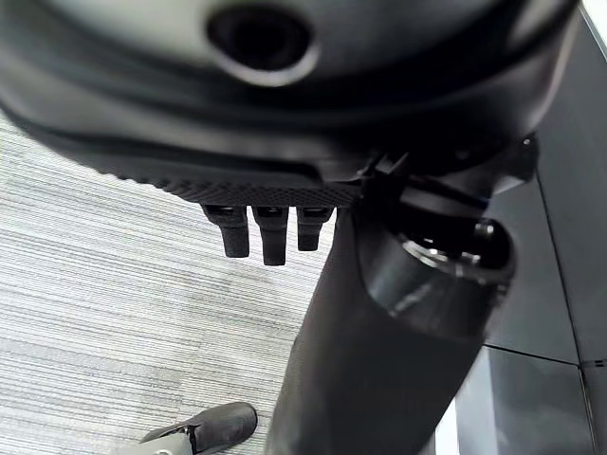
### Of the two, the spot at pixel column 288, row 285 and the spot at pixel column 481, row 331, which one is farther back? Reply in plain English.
Looks like the spot at pixel column 288, row 285.

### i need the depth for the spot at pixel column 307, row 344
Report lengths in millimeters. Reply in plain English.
About 99 millimetres from the camera.

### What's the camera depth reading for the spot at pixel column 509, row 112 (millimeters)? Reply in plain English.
Around 55 millimetres.

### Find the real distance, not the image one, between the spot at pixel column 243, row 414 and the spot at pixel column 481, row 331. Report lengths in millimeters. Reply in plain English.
About 540 millimetres apart.

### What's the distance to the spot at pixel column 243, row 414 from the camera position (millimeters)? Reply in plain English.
498 millimetres or so.

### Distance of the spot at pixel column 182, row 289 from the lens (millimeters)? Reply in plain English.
Looks like 593 millimetres.

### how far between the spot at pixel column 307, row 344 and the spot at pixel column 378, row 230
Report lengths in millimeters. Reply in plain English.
It comes to 51 millimetres.

